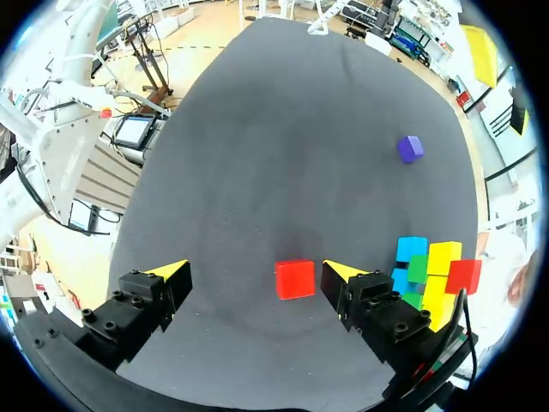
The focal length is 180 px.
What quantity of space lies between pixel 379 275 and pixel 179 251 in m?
0.17

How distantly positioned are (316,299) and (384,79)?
40.5cm

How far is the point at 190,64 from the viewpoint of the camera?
1.24 metres

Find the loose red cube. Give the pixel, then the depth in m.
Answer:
(295, 279), 0.135 m

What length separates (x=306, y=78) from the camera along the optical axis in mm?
226

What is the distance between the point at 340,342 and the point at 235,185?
0.699ft

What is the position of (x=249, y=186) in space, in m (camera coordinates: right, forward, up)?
(-0.014, 0.183, 0.013)

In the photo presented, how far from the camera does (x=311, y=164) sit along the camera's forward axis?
0.19 m

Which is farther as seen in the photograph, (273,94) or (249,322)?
(273,94)

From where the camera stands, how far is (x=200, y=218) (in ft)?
0.57

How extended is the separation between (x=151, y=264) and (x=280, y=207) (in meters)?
0.15

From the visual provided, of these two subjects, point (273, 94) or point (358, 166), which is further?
point (273, 94)

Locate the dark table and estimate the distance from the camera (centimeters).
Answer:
(300, 129), 20.2 centimeters

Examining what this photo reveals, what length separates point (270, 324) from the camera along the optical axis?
0.15 metres

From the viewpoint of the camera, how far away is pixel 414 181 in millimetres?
192

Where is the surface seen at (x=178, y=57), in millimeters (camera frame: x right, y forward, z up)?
(-867, 1281, 1472)

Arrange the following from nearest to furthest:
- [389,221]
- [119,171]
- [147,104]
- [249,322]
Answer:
[249,322] < [389,221] < [119,171] < [147,104]

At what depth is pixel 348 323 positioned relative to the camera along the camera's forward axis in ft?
0.20

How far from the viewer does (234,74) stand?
8.81 inches
